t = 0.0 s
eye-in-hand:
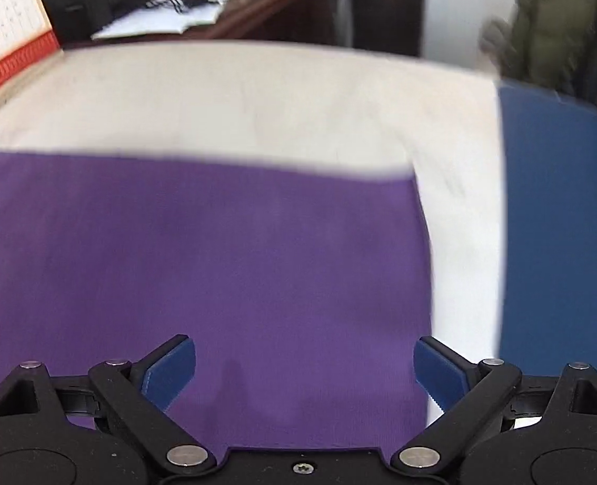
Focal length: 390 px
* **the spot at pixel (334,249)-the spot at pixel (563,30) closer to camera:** The spot at pixel (334,249)
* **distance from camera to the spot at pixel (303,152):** 338 millimeters
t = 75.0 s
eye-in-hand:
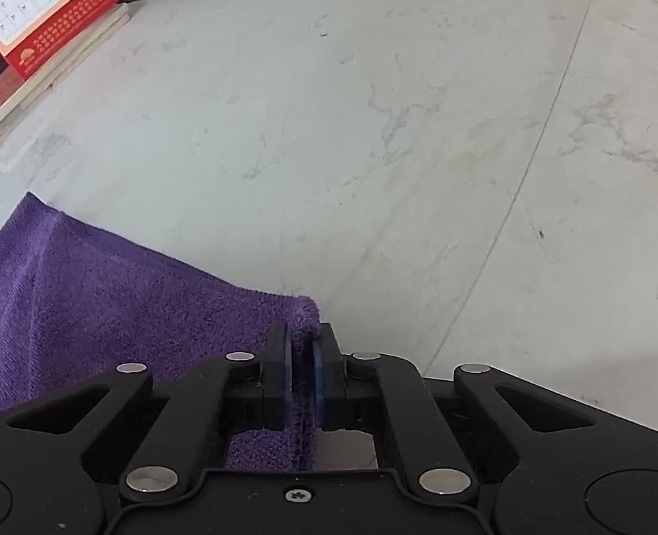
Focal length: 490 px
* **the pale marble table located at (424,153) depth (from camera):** 234 millimeters
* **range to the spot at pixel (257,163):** 278 millimeters
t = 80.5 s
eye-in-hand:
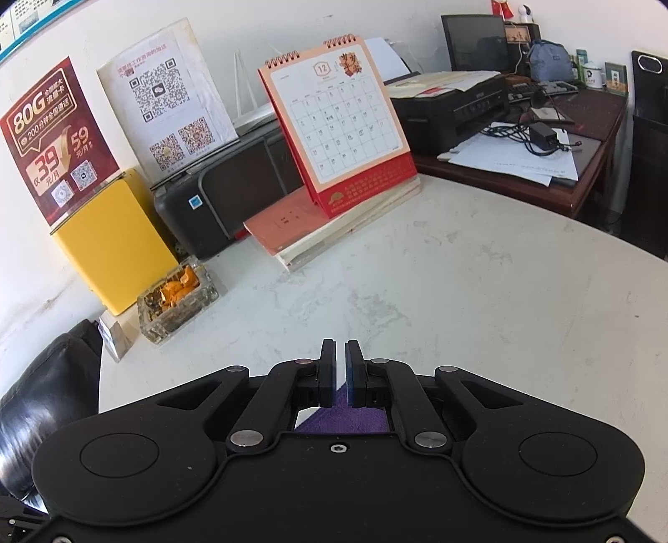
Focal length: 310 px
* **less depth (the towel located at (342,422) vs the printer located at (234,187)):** The towel
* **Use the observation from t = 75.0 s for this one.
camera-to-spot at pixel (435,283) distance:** 193 millimeters
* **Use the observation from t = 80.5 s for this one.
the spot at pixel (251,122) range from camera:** 599 millimeters
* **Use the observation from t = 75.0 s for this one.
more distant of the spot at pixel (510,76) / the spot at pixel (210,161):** The spot at pixel (210,161)
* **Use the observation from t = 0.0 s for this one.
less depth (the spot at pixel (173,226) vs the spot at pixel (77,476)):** The spot at pixel (77,476)
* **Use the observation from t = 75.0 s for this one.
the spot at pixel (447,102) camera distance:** 250 millimeters
